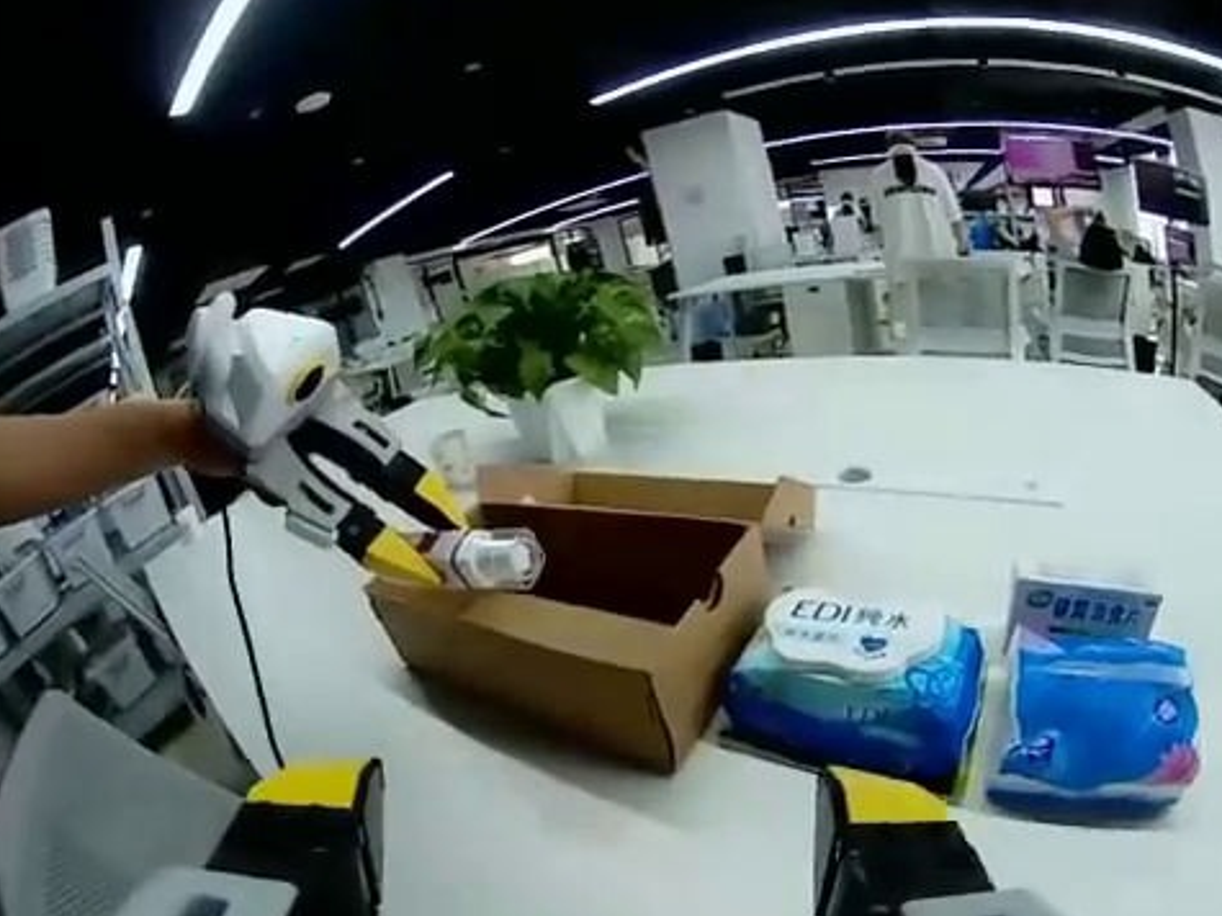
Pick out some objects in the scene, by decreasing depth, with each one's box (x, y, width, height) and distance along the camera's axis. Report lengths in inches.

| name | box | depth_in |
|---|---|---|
| white office chair | [893, 257, 133, 103] | 65.0 |
| green potted plant | [417, 273, 244, 188] | 29.0 |
| brown cardboard box | [368, 468, 445, 304] | 17.5 |
| blue tissue pack | [723, 589, 260, 206] | 9.7 |

